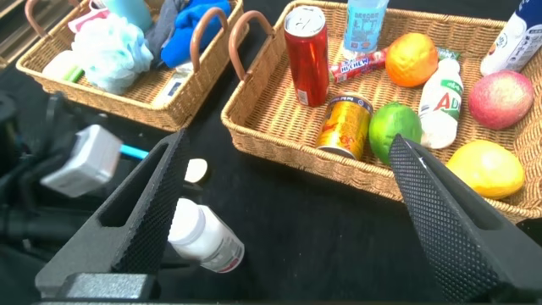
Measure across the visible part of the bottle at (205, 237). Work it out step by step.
Real size ≈ 4.8 cm
Edges: (196, 260), (216, 215)
Size in pixels = √((216 − 196)² + (260 − 215)²) = 49 px
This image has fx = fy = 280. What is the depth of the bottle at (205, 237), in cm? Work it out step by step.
Distance from the camera = focal length × real size ÷ size in pixels = 280 × 4.8 ÷ 49 = 27.4 cm
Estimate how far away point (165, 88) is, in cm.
51.5
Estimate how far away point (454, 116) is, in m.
0.361
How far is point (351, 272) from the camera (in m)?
0.335
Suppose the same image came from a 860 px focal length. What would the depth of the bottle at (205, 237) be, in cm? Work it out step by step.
Distance from the camera = focal length × real size ÷ size in pixels = 860 × 4.8 ÷ 49 = 84.2 cm
